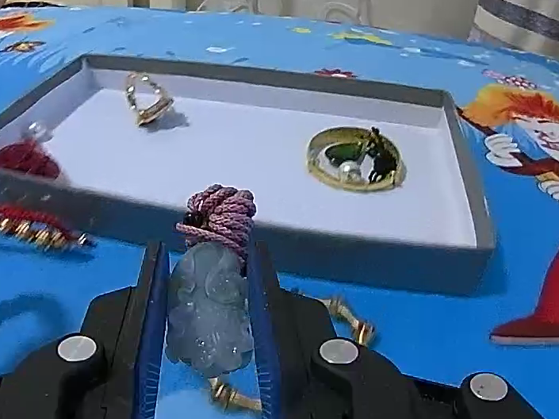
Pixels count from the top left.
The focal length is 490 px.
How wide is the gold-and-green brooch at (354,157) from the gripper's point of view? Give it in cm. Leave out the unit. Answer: 6.0
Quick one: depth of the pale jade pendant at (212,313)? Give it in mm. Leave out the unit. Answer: 111
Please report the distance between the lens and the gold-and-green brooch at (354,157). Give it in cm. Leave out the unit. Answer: 29.8
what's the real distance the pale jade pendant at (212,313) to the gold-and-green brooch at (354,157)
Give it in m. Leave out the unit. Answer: 0.210
